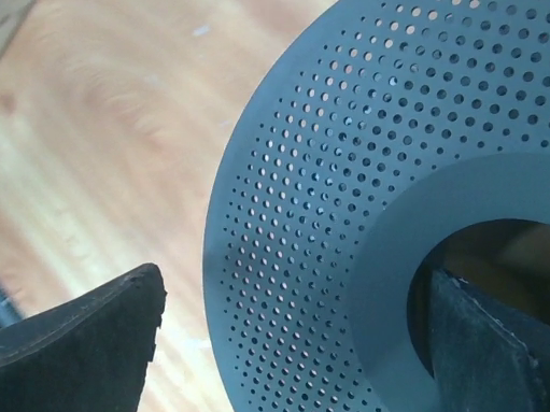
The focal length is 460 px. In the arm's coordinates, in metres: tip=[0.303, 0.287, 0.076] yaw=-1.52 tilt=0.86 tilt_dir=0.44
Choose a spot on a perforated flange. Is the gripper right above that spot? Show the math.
Perforated flange: pixel (513, 91)
Going straight down, the gripper lands at: (286, 276)
Gap right in the picture ≈ 0.066 m
Gap up in the picture ≈ 0.052 m
Picture right, in the arm's axes = (cos(yaw), sin(yaw)) = (cos(-1.52), sin(-1.52)) = (0.051, -0.999)
Picture up, in the arm's axes = (-sin(yaw), cos(yaw)) = (0.999, 0.051)
Move = gap right × picture right + gap up × picture up = 0.066 × (0.051, -0.999) + 0.052 × (0.999, 0.051) = (0.055, -0.063) m
New position = tip + move = (0.303, 0.287) + (0.055, -0.063) = (0.358, 0.224) m
Distance to move = √(0.055² + (-0.063)²) = 0.084 m
Lined up (within 0.02 m)? 0.084 ≥ 0.02, so no
